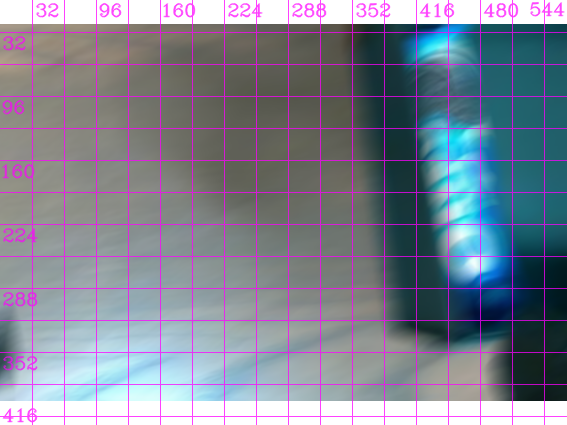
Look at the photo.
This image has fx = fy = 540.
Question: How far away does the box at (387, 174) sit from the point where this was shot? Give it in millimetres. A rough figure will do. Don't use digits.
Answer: three hundred thirteen millimetres

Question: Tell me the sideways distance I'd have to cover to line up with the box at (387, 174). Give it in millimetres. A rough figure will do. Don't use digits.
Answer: right: eighty-one millimetres

